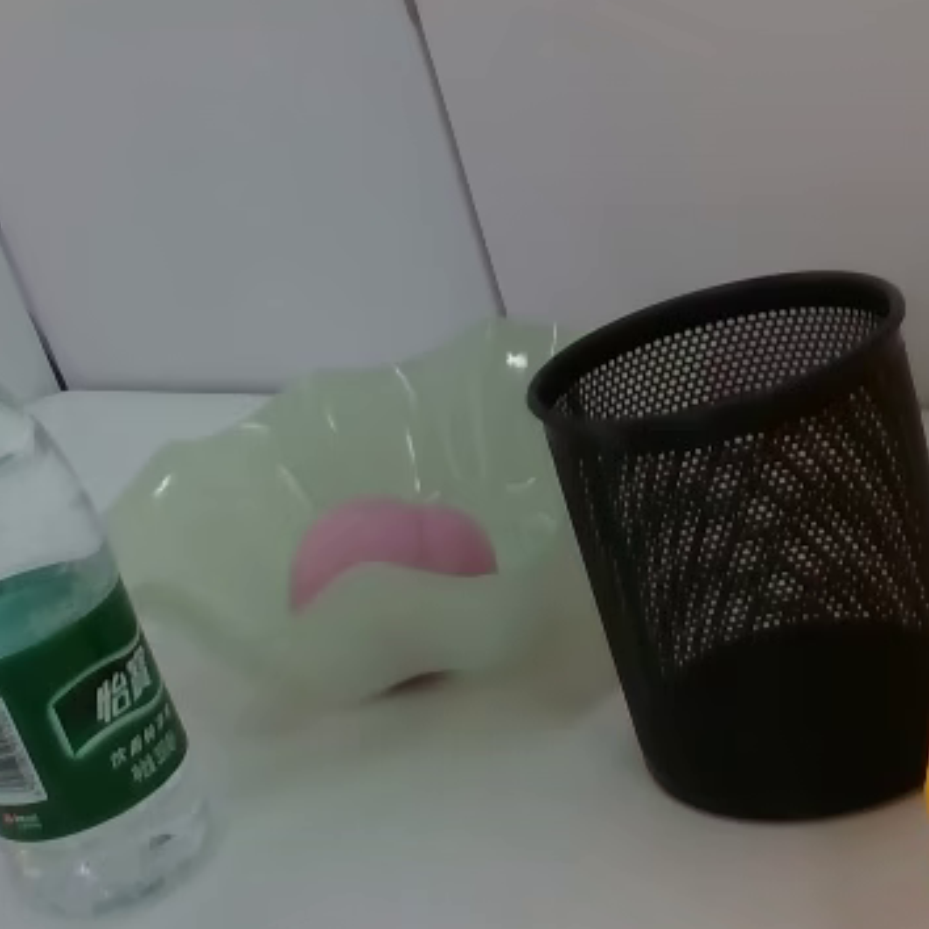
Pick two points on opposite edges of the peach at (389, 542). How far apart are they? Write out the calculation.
Real size ~ 5.7 cm
Edge pixels: (294, 561), (480, 525)
Apparent size = sqrt((480 - 294)**2 + (561 - 525)**2) = 189 px
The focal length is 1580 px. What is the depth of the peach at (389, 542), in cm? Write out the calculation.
Distance from the camera = focal length * real size / apparent size = 1580 * 5.7 / 189 = 47.7 cm
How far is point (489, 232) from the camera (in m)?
0.661
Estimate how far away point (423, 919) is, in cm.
37.8
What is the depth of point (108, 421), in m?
0.891
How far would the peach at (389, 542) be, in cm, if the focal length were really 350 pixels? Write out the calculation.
Distance from the camera = focal length * real size / apparent size = 350 * 5.7 / 189 = 10.6 cm
